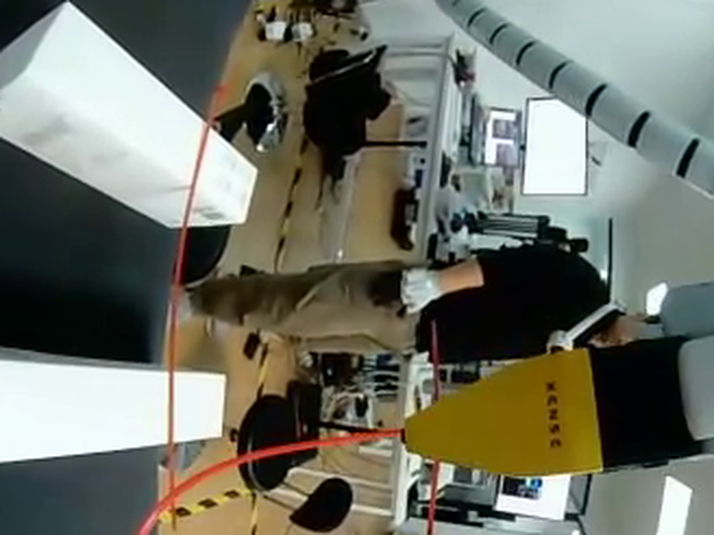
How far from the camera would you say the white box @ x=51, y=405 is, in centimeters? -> 24 cm
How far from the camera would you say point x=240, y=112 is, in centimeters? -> 86 cm
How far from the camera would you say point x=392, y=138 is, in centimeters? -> 352 cm
